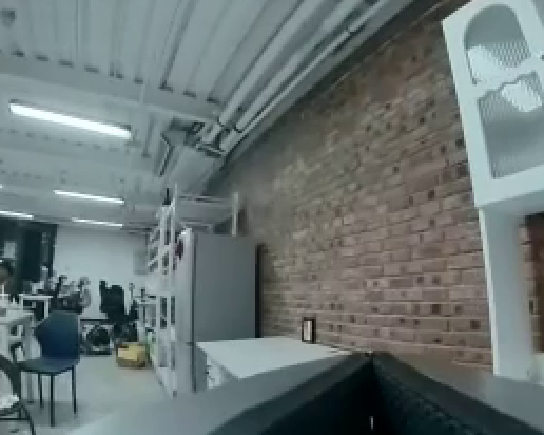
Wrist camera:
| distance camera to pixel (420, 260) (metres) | 1.25 |
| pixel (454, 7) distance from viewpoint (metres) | 1.17 |
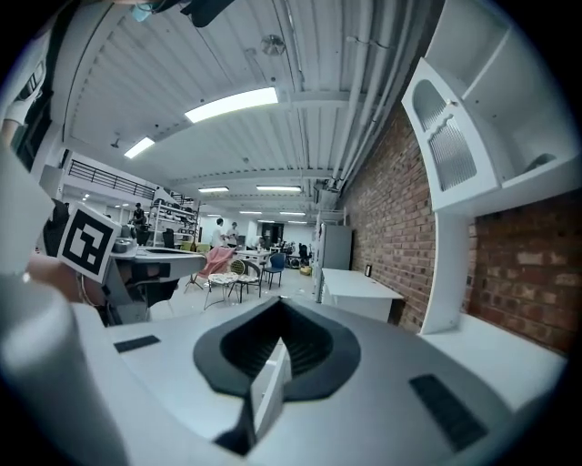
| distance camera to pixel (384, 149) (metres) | 1.31 |
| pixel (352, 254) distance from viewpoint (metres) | 2.48 |
